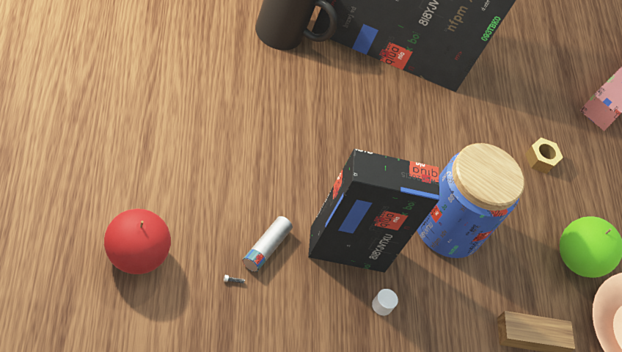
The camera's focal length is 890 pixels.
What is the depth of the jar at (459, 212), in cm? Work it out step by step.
Real span ≈ 14.3 cm
Edges: (431, 248), (507, 153)
Span in pixels = √((507 − 431)² + (248 − 153)²) = 122 px
Distance = focal length × real span / span in pixels = 890 × 14.3 / 122 = 104.3 cm
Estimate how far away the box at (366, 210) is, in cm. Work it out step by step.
Real span ≈ 10.6 cm
Edges: (325, 201), (421, 222)
Span in pixels = √((421 − 325)² + (222 − 201)²) = 98 px
Distance = focal length × real span / span in pixels = 890 × 10.6 / 98 = 96.3 cm
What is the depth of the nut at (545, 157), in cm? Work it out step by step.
Real span ≈ 3.9 cm
Edges: (532, 144), (554, 166)
Span in pixels = √((554 − 532)² + (166 − 144)²) = 31 px
Distance = focal length × real span / span in pixels = 890 × 3.9 / 31 = 112.0 cm
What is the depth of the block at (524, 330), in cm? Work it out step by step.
Real span ≈ 8.8 cm
Edges: (498, 327), (573, 338)
Span in pixels = √((573 − 498)² + (338 − 327)²) = 76 px
Distance = focal length × real span / span in pixels = 890 × 8.8 / 76 = 103.1 cm
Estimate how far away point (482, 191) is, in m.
0.966
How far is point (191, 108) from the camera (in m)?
1.076
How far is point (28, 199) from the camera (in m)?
0.954
